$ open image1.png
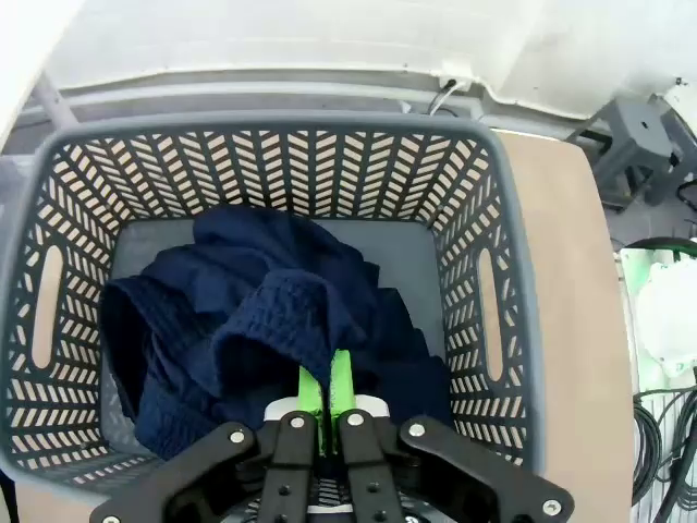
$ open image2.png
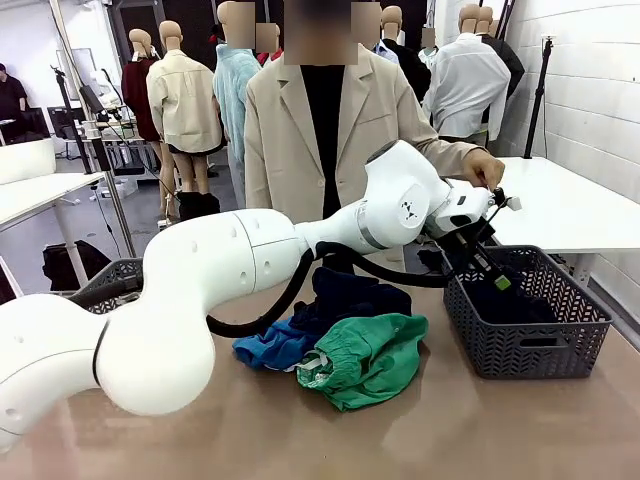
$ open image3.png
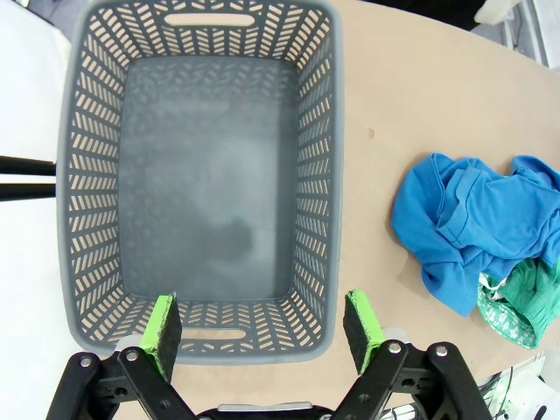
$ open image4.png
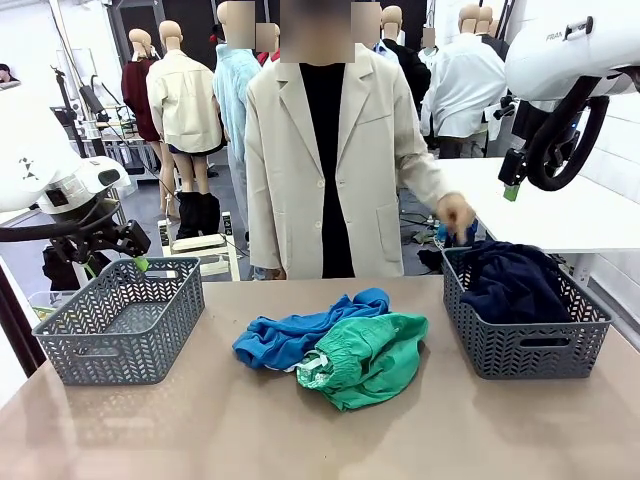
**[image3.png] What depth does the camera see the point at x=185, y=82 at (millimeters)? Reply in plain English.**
Somewhere near 328 mm.

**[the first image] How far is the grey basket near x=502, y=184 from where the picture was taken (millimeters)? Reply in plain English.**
It's 219 mm away.

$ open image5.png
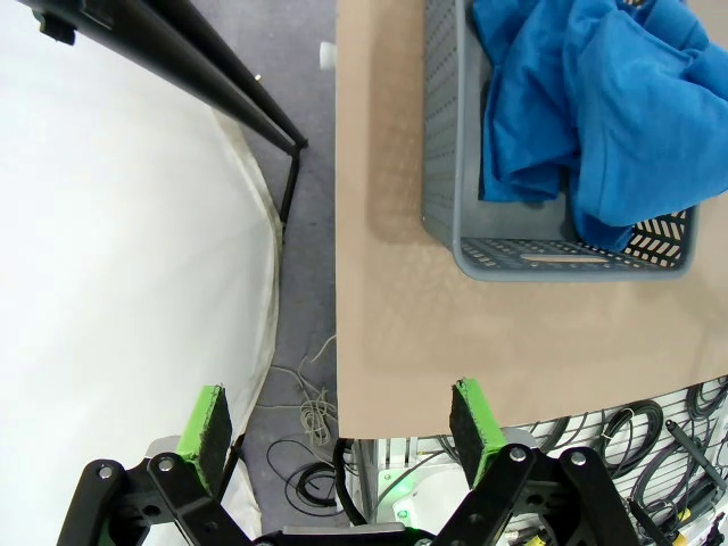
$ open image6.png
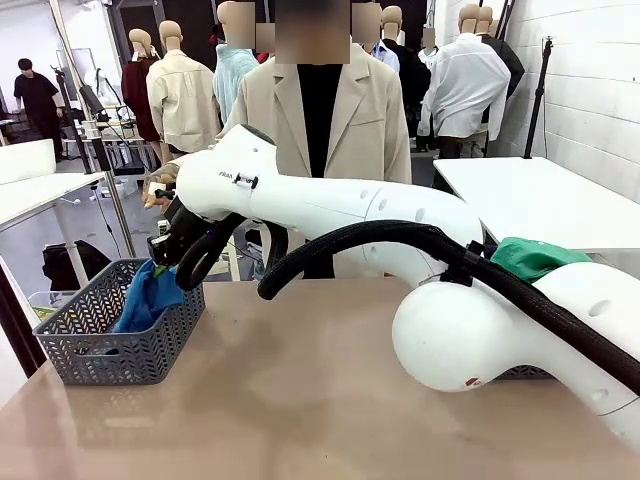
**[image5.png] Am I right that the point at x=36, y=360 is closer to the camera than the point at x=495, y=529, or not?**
no

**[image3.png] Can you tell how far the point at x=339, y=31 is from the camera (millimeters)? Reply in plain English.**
About 228 mm from the camera.

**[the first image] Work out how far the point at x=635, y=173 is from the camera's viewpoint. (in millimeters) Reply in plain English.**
Close to 1342 mm.

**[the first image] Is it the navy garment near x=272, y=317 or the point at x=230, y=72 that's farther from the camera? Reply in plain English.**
The point at x=230, y=72, it's more distant.

